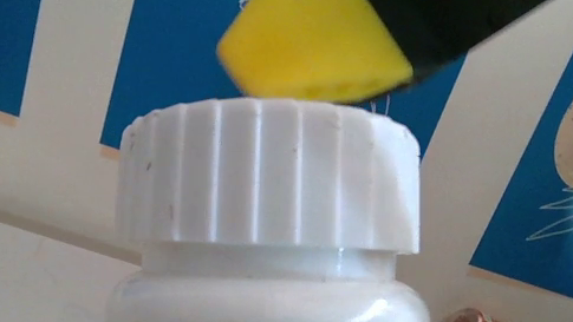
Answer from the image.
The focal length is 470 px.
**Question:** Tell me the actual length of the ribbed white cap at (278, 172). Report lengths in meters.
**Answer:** That's around 0.040m.

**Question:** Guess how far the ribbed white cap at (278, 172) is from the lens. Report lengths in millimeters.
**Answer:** It's about 50mm away.

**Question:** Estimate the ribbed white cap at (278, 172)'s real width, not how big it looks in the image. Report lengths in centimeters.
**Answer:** Approximately 1.6cm.

